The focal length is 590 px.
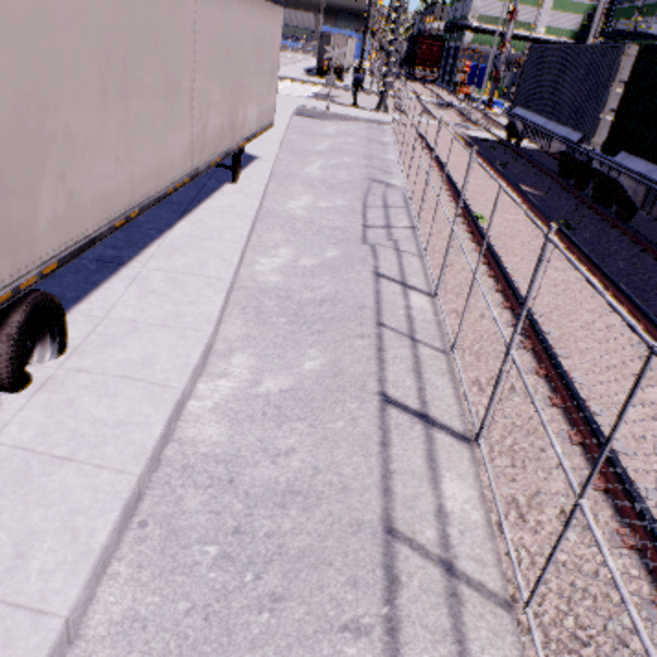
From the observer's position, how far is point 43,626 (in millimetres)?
3187

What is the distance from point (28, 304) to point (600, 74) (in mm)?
19046

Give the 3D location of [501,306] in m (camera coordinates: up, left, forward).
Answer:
(0.28, -2.64, 9.12)

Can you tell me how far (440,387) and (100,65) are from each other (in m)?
4.85

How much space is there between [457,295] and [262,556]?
621 centimetres

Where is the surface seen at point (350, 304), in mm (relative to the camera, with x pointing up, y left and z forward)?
(305, -337, 9067)

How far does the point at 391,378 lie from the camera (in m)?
6.92

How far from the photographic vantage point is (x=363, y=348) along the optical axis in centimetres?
759

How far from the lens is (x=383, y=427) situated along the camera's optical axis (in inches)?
233

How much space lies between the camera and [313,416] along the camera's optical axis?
6.25 metres

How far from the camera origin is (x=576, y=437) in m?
5.84

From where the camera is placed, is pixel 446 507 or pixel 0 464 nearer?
pixel 0 464

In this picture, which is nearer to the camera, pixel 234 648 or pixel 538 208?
pixel 234 648

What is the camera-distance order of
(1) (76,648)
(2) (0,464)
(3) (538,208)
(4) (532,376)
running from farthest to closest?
(3) (538,208) > (4) (532,376) > (2) (0,464) > (1) (76,648)

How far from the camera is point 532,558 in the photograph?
436 cm

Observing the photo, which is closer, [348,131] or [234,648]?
[234,648]

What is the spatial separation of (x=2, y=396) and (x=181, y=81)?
5.32 meters

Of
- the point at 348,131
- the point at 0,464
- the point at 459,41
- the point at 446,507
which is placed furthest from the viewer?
the point at 459,41

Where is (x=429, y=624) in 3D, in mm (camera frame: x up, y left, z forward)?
(-2019, -691, 3748)

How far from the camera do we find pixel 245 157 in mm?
17129

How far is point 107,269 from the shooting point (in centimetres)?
827

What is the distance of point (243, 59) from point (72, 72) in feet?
23.4

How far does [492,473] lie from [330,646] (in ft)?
8.14
